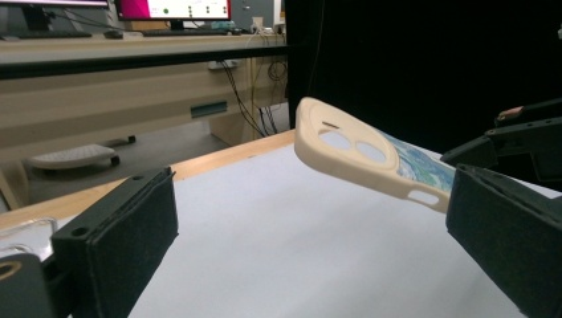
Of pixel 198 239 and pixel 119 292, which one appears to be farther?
pixel 198 239

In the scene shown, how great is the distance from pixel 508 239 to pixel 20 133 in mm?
1502

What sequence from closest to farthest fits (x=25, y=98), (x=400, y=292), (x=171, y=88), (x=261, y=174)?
(x=400, y=292) → (x=261, y=174) → (x=25, y=98) → (x=171, y=88)

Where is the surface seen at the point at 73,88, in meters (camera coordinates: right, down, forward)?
(-0.845, -0.286, 1.155)

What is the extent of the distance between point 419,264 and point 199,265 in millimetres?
221

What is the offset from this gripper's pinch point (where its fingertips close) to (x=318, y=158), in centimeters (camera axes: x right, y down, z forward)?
(0.8, -0.8, 2.5)

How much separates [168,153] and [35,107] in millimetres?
837

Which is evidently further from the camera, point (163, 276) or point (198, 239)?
point (198, 239)

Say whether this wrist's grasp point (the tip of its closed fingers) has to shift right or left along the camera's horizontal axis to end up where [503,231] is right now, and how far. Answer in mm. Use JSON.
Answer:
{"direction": "right", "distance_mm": 46}

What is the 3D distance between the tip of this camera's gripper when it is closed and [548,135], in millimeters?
192

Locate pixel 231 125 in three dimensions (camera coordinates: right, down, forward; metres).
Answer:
(-0.342, -0.225, 1.945)

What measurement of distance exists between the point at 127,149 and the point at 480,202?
217.3 cm

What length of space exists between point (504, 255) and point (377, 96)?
1.511 metres

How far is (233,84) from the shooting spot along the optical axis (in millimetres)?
1586

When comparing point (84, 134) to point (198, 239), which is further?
point (84, 134)

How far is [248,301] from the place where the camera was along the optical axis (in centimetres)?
24.9

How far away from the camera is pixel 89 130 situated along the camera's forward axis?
1.259 metres

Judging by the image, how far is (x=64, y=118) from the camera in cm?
118.2

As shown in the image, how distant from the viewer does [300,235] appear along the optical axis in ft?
1.066

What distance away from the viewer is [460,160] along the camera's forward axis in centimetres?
22.7

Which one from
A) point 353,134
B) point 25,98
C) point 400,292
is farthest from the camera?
point 25,98

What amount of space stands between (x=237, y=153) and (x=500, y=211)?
0.509m

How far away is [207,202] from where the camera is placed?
37.9cm

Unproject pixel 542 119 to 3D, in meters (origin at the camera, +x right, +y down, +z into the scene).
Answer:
(0.190, -0.028, 0.208)

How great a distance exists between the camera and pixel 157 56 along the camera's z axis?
3.312 feet

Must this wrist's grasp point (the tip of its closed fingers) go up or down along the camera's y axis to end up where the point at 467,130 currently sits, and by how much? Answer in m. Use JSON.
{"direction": "up", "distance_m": 0.120}

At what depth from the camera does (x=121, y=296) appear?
64 millimetres
